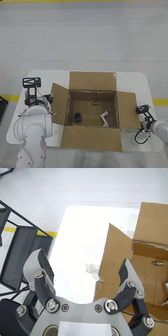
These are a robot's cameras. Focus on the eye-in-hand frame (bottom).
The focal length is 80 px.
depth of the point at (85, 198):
131.8 cm
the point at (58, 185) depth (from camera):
153.4 cm
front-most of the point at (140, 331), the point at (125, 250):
the point at (140, 331)
